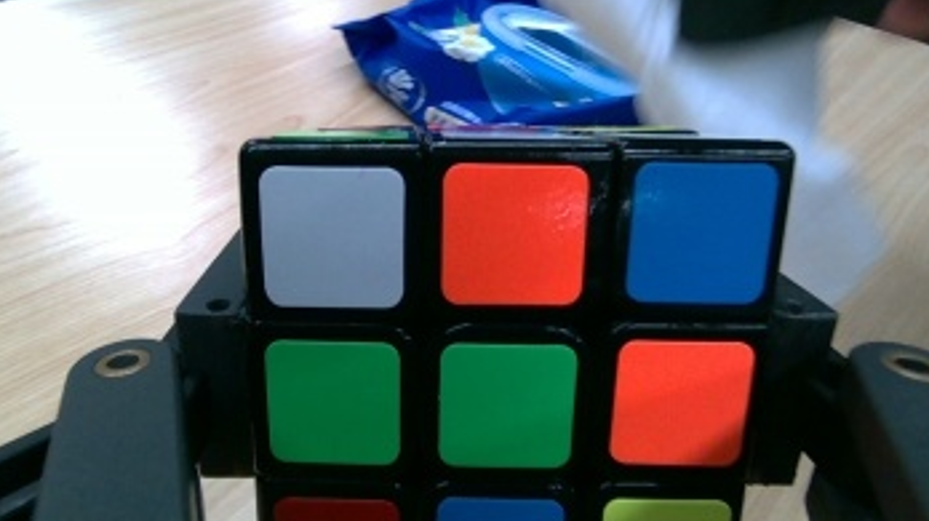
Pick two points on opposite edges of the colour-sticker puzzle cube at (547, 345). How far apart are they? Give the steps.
Real span ~ 6.3 cm
Edges: (246, 345), (767, 345)
Span in the image = 767 - 246 = 521 px
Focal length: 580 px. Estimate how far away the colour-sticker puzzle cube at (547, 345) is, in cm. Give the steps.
Distance = focal length * real span / span in the image = 580 * 6.3 / 521 = 7.0 cm
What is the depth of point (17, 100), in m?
0.30
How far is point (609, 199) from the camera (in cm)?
6.6
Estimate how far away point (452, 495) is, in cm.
7.4
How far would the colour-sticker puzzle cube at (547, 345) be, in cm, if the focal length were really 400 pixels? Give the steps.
Distance = focal length * real span / span in the image = 400 * 6.3 / 521 = 4.8 cm
